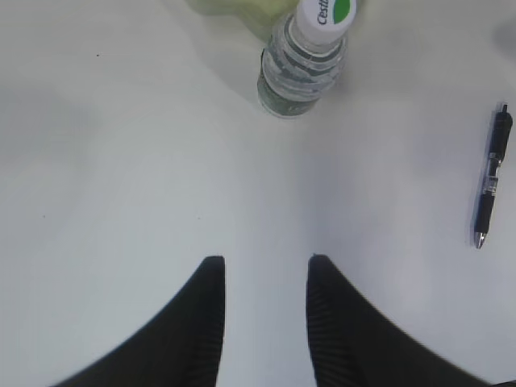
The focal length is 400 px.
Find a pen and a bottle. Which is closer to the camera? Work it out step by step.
Pen: pixel (502, 120), depth ≈ 40.3 cm
Bottle: pixel (303, 56), depth ≈ 25.7 cm
Depths: 25.7 < 40.3
Answer: bottle
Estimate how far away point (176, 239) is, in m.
0.386
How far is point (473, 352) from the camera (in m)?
0.397
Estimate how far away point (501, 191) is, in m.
0.406
